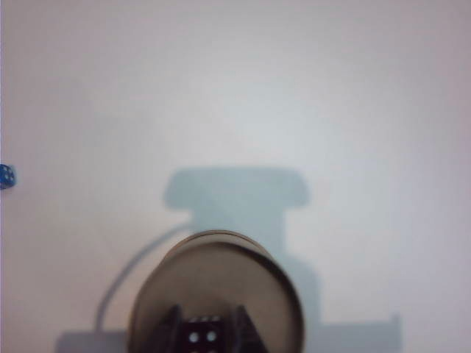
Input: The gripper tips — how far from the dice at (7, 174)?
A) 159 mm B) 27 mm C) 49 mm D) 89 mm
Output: A)
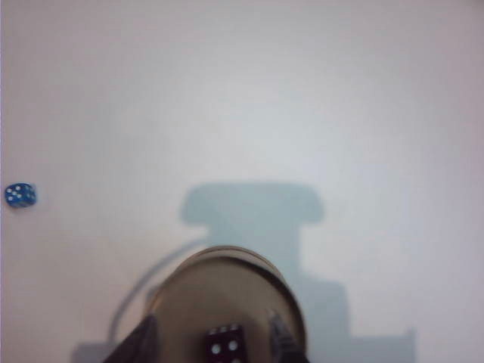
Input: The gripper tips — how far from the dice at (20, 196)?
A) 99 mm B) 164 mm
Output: B)
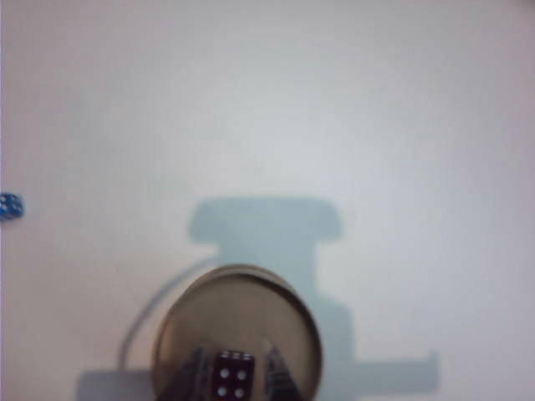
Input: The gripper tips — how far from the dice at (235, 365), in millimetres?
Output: 20 mm
